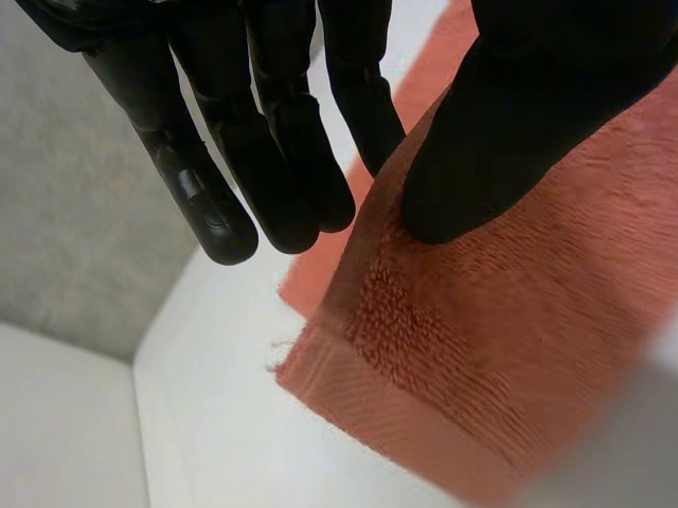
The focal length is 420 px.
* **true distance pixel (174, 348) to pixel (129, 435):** 4 in
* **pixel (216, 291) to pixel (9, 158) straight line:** 13 in
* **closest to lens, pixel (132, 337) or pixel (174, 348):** pixel (174, 348)
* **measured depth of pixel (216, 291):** 21 in
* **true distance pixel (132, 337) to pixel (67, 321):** 4 in
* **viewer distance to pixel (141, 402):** 22 in
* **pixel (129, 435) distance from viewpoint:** 19 in
